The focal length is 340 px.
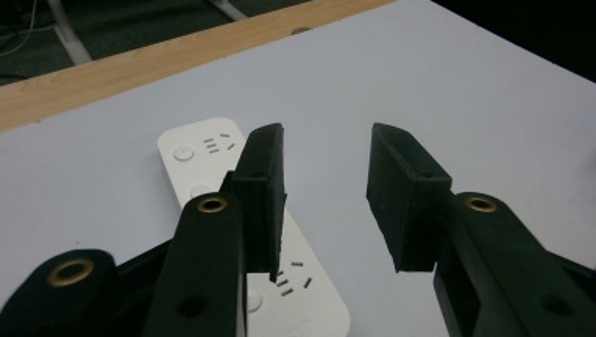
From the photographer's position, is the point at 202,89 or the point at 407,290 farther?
the point at 202,89

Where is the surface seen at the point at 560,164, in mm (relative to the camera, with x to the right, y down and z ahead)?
(281, -4, 354)

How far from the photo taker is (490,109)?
403 mm

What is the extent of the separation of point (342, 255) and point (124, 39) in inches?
69.15

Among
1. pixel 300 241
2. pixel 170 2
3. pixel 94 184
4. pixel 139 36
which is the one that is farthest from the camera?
pixel 170 2

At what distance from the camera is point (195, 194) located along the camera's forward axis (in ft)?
0.798

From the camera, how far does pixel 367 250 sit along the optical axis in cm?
26.7

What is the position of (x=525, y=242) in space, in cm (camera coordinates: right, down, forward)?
(4.3, 1.4, 6.4)

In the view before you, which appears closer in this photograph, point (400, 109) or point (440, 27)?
point (400, 109)

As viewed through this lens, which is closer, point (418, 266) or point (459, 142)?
point (418, 266)

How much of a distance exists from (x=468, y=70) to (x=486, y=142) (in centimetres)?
14.1

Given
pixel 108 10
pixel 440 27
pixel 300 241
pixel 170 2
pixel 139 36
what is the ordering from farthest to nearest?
pixel 170 2
pixel 108 10
pixel 139 36
pixel 440 27
pixel 300 241

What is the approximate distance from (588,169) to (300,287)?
13.75 inches

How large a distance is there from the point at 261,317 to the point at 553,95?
1.533 ft

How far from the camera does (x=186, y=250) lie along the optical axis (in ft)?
0.207

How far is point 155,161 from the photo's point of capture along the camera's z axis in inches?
11.72

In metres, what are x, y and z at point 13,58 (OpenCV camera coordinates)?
(-1.212, -0.468, 1.452)

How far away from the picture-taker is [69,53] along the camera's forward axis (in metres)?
1.502

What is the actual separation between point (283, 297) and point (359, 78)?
0.295 meters

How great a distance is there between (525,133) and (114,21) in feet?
6.357

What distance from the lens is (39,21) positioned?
5.462 ft

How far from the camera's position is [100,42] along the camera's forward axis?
1.589 m

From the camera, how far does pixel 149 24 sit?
1.740 metres
